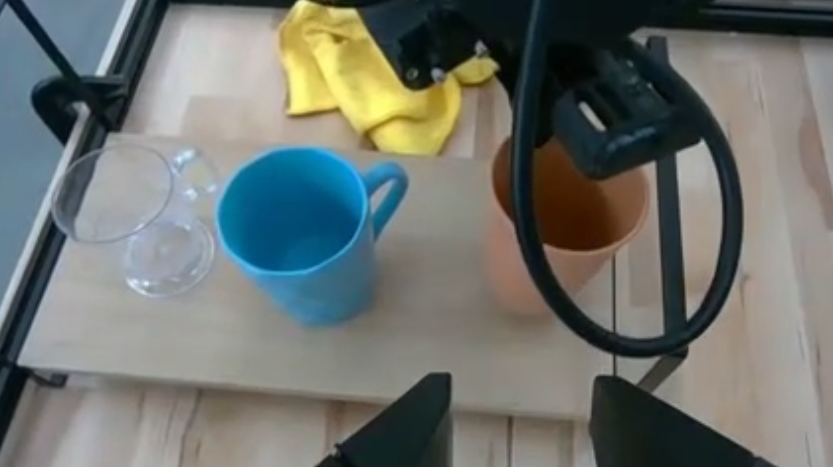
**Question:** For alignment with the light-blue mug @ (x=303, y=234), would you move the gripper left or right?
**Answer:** Left

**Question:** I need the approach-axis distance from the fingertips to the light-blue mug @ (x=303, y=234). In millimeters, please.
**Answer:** Approximately 344 millimeters

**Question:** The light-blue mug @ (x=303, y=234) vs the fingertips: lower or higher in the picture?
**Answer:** Higher

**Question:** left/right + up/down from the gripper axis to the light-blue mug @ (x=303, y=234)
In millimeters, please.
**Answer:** 127 millimeters to the left; 62 millimeters down

